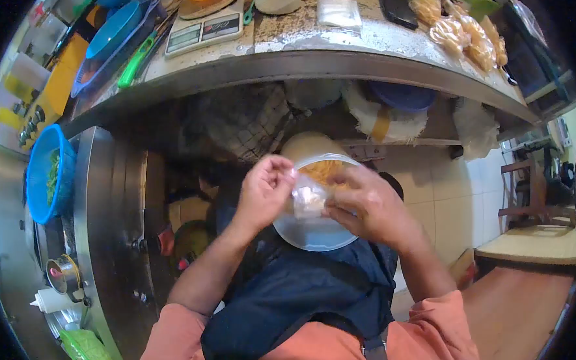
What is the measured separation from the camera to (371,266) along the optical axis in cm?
41.2

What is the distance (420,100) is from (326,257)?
56.2cm

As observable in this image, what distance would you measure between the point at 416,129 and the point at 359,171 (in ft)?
1.478

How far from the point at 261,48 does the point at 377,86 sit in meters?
0.424

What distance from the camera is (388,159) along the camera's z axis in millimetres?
977

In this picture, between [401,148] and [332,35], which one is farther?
[401,148]

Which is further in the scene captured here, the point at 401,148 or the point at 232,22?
the point at 401,148

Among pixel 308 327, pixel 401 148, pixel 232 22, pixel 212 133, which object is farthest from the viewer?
pixel 401 148

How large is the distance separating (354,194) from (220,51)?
0.978 feet

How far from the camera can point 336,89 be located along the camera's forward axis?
65.9cm

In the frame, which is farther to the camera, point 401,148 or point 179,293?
point 401,148

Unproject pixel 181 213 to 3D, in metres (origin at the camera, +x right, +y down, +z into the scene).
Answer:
(-0.589, 0.184, 0.999)

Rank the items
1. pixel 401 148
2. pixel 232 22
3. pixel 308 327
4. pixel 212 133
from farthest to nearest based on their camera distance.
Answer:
pixel 401 148 > pixel 212 133 > pixel 232 22 > pixel 308 327

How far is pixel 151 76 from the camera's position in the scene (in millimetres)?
273

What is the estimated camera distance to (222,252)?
284mm

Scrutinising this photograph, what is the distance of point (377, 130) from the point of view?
585 mm

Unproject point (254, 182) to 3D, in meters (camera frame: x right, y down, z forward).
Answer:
(-0.048, 0.004, 0.292)

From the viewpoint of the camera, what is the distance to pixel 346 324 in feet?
0.627

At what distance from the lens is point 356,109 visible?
0.585 meters

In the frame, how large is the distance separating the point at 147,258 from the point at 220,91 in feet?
1.806

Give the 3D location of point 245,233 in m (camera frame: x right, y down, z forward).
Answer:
(-0.062, 0.078, 0.283)

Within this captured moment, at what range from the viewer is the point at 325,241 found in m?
0.471

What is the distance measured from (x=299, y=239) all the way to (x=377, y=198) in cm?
26.8
